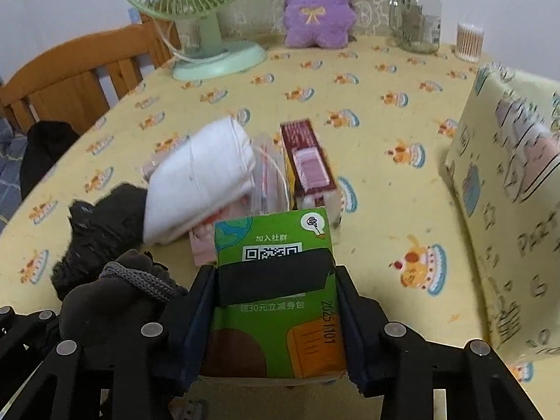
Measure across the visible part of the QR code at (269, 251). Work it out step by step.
True size ≈ 2.3 cm
Opposite edges: (243, 253), (301, 249)
Size in the image = √((301 - 243)² + (253 - 249)²) = 58 px
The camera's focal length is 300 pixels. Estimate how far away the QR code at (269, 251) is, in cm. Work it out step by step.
Distance = focal length × true size / size in the image = 300 × 2.3 / 58 = 11.9 cm
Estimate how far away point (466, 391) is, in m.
0.052
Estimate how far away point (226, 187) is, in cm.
17.5
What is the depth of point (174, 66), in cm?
49.9
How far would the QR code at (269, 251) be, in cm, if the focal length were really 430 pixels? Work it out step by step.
Distance = focal length × true size / size in the image = 430 × 2.3 / 58 = 17.1 cm
